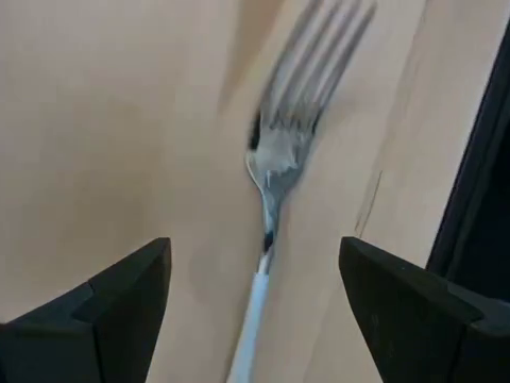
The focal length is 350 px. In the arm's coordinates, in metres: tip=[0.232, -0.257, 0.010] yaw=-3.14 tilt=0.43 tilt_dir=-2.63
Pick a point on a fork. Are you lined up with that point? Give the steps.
Fork: at (274, 169)
Spot straight below the gripper: (238, 240)
Gap right in the picture ≈ 0.014 m
Gap up in the picture ≈ 0.026 m
Picture right, in the arm's axes = (cos(yaw), sin(yaw)) = (cos(-3.14), sin(-3.14)) = (-1.000, -0.002)
Picture up, in the arm's axes = (-sin(yaw), cos(yaw)) = (0.002, -1.000)
Move = gap right · picture right + gap up · picture up = 0.014 · (-1.000, -0.002) + 0.026 · (0.002, -1.000) = (-0.014, -0.026) m
New position = tip + move = (0.232, -0.257) + (-0.014, -0.026) = (0.218, -0.283) m
Length of the move = √((-0.014)² + (-0.026)²) = 0.030 m
Lined up (within 0.02 m)? 0.030 ≥ 0.02, so no
